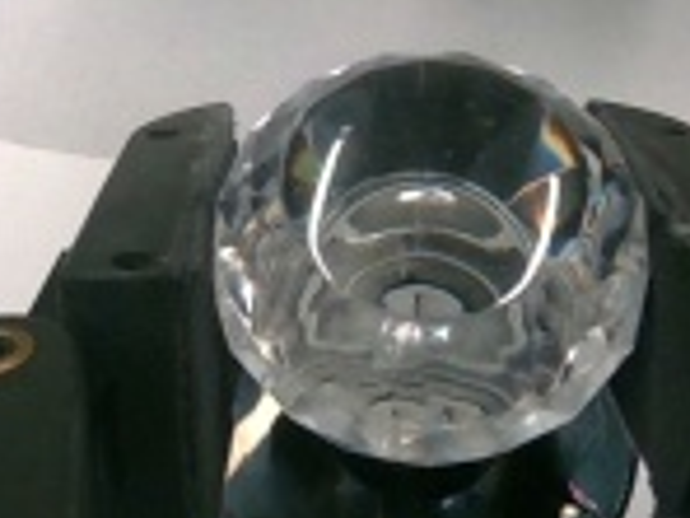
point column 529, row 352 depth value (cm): 8.4
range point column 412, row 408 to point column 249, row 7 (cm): 12.1
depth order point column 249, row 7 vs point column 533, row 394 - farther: point column 249, row 7
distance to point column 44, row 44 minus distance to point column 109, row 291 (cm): 10.5
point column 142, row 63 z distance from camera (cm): 18.1
